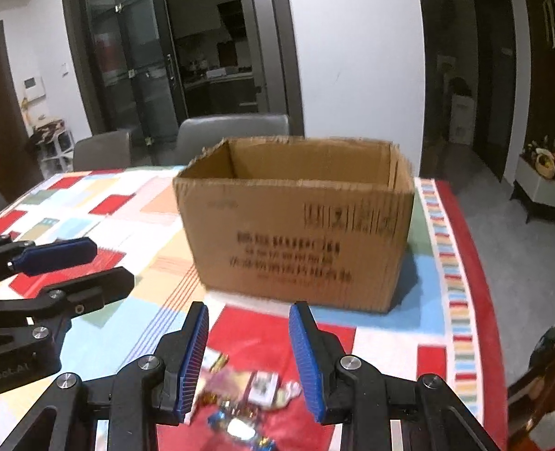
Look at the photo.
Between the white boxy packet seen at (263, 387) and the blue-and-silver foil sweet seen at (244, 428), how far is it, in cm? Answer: Looks like 4.2 centimeters.
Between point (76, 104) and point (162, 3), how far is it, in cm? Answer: Looks like 102.0 centimeters.
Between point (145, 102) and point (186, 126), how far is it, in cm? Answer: Looks like 111.9 centimeters.
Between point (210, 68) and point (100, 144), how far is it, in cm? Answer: Looks like 318.0 centimeters.
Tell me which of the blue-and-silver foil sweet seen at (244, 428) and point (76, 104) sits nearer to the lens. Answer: The blue-and-silver foil sweet seen at (244, 428).
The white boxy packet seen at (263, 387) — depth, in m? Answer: The depth is 0.222 meters.
